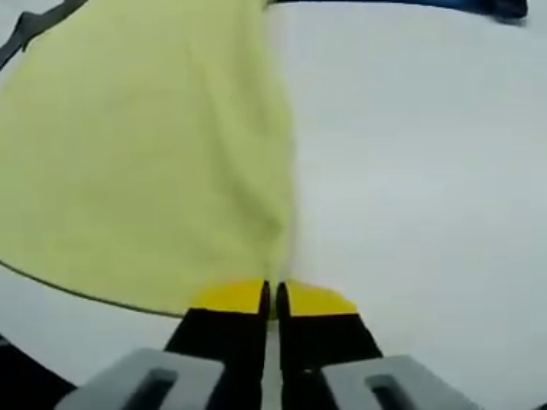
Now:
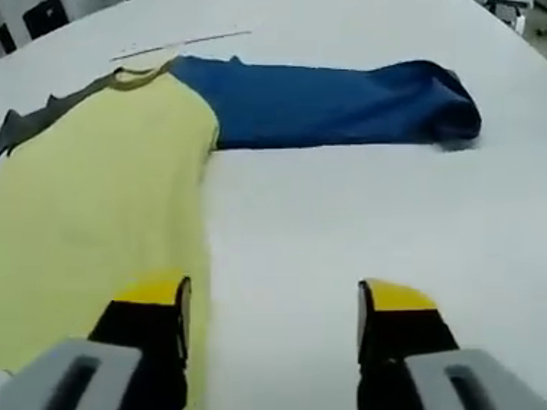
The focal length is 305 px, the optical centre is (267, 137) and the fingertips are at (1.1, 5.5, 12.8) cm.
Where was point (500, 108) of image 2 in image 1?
[538, 4]
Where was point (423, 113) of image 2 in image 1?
out of view
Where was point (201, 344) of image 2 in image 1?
[288, 197]
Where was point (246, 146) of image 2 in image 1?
out of view
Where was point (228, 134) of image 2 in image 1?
out of view
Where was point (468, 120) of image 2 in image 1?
out of view
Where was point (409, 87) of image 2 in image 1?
out of view
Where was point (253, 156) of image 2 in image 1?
[312, 8]
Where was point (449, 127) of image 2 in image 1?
[501, 1]
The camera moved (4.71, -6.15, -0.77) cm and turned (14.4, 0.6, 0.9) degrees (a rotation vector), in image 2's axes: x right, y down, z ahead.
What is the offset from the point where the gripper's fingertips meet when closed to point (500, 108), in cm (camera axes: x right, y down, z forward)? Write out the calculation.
Match in image 1: (538, 4)
Lens distortion: too large to triangulate
Depth ≈ 24.4 cm
Right of the camera ≈ 23.7 cm
Down from the camera ≈ -2.9 cm
From the fingertips = (right, down, depth) − fingertips = (23.7, -2.9, 24.4) − (1.1, 5.5, 12.8) = (22.6, -8.4, 11.6) cm
Would the fingertips close on that exact spot? no
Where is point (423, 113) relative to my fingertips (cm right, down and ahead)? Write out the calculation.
Match in image 1: out of view, so can't triangulate
Depth ≈ 23.6 cm
Right of the camera ≈ 13.3 cm
Down from the camera ≈ -2.1 cm
From the fingertips = (right, down, depth) − fingertips = (13.3, -2.1, 23.6) − (1.1, 5.5, 12.8) = (12.2, -7.6, 10.8) cm
Would the fingertips close on that exact spot? no
